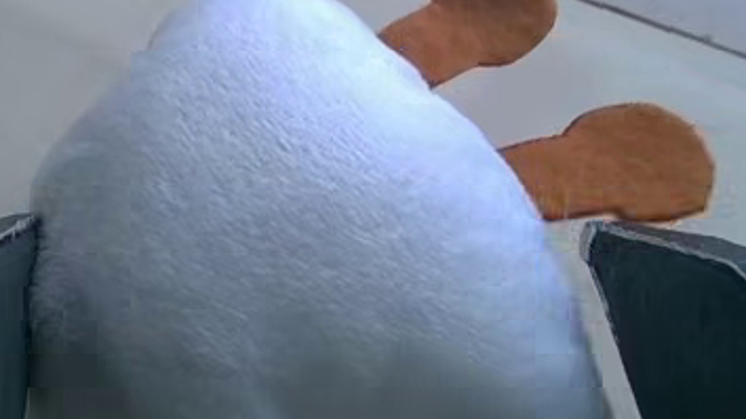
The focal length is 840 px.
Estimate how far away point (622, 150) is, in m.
0.11
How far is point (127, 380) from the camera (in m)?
0.09
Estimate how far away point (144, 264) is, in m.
0.09
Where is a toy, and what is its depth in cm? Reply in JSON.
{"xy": [310, 281], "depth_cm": 8.1}
